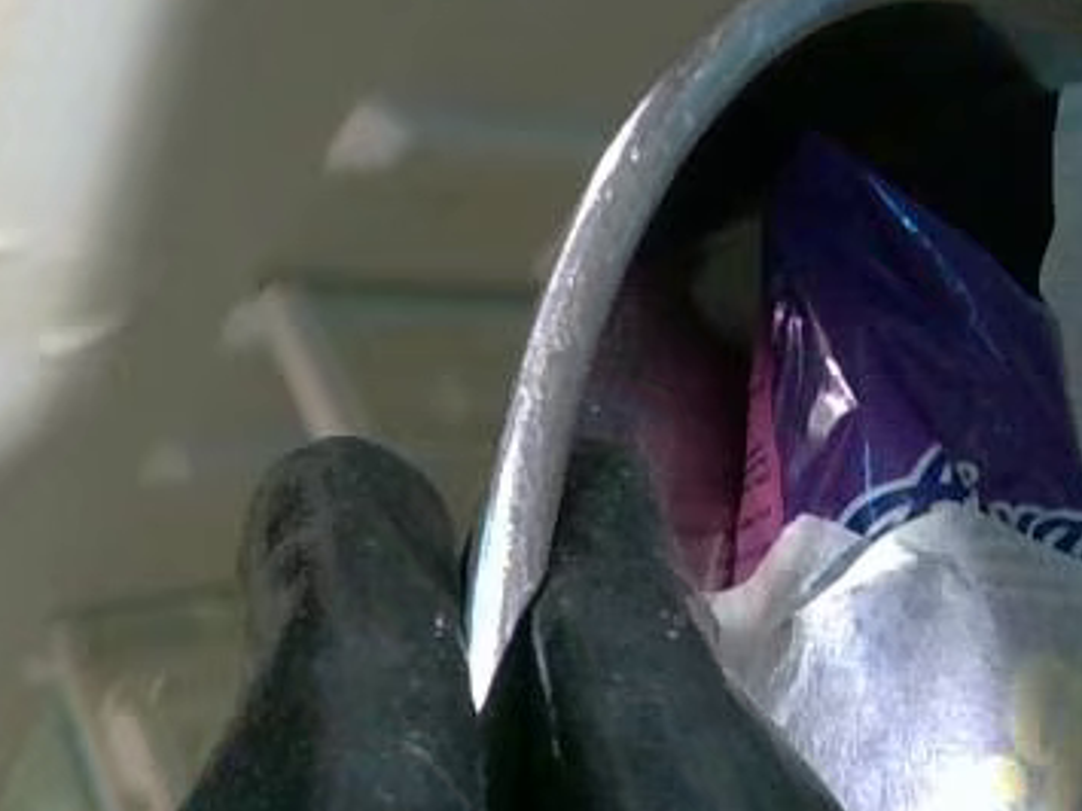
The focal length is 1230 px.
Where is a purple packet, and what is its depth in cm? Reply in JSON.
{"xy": [906, 394], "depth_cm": 11.3}
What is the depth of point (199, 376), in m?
0.31
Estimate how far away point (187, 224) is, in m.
0.26
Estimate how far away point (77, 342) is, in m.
0.28
